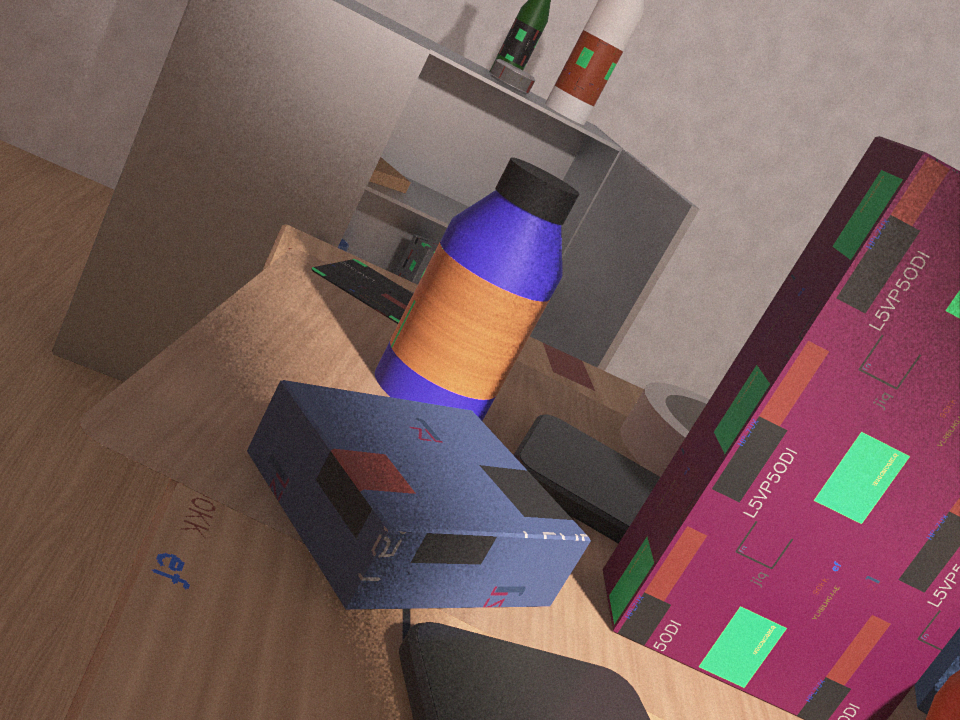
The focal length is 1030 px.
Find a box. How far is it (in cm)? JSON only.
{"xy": [412, 502], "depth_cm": 27.5}
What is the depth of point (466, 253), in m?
0.385
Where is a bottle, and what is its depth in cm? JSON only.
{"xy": [481, 294], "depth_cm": 38.5}
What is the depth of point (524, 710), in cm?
25.1
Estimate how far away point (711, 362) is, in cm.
337.1
